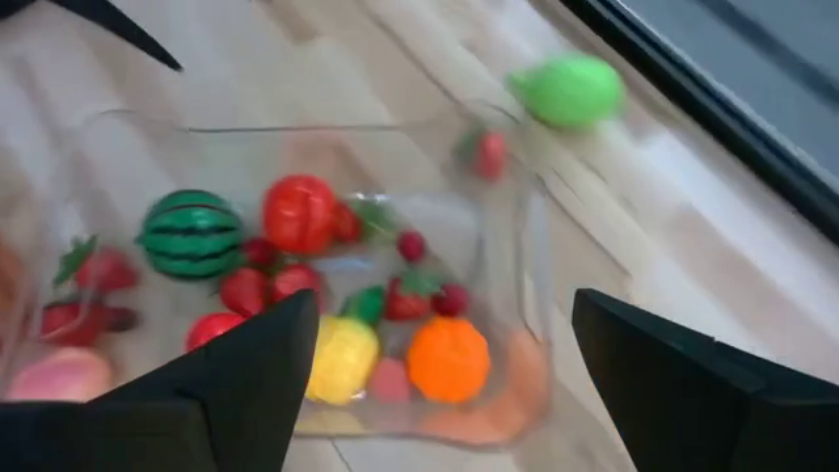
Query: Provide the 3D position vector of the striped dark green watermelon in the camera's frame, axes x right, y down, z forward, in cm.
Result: [-14.1, 0.2, 26.4]
